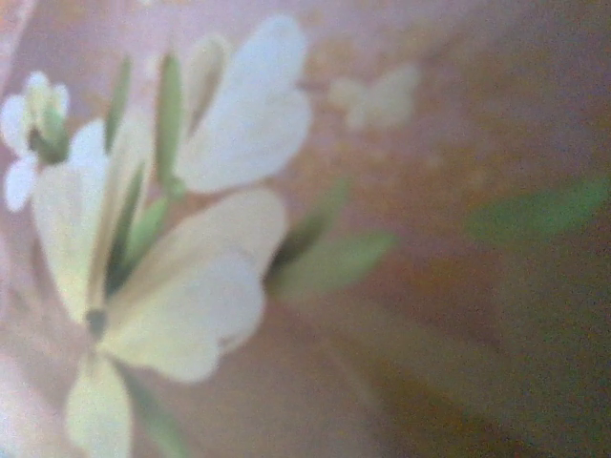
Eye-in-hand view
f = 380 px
camera to pixel [339, 426] distance pls
[millimetres] -> 70 millimeters.
